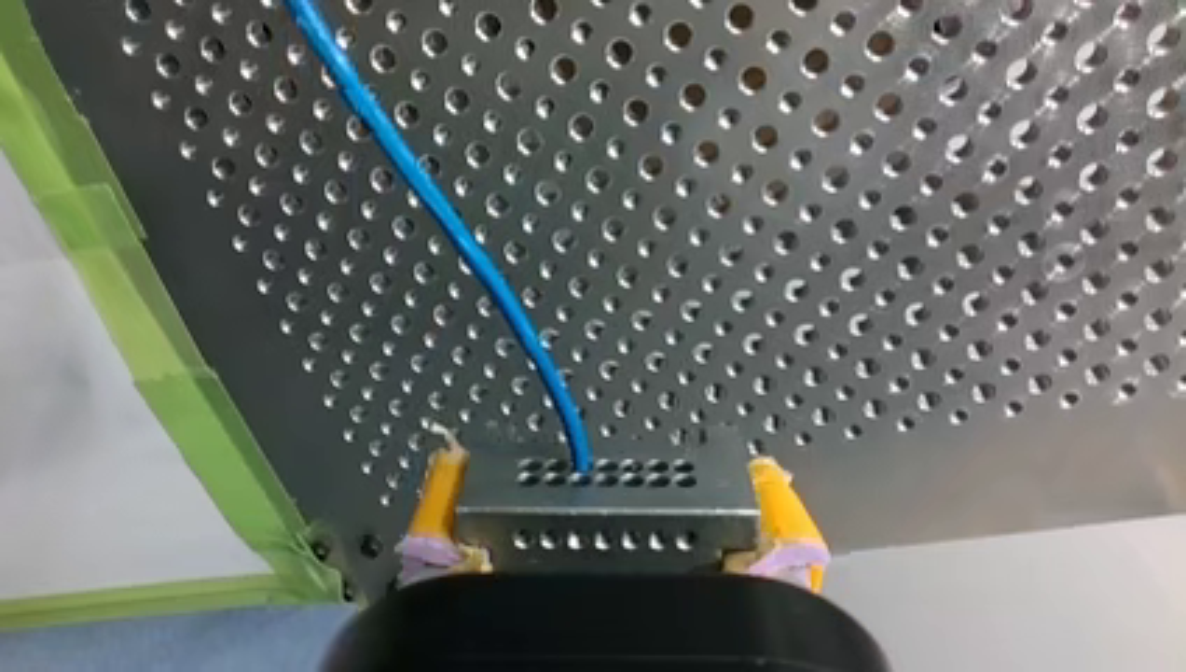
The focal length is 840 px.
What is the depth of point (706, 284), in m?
0.323
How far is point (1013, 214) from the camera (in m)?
0.289
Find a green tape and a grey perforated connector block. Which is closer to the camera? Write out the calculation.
Green tape: pixel (46, 141), depth ≈ 33.0 cm
Grey perforated connector block: pixel (647, 513), depth ≈ 10.9 cm
Comparison: 10.9 < 33.0
Closer to the camera: grey perforated connector block
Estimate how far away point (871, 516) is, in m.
0.370
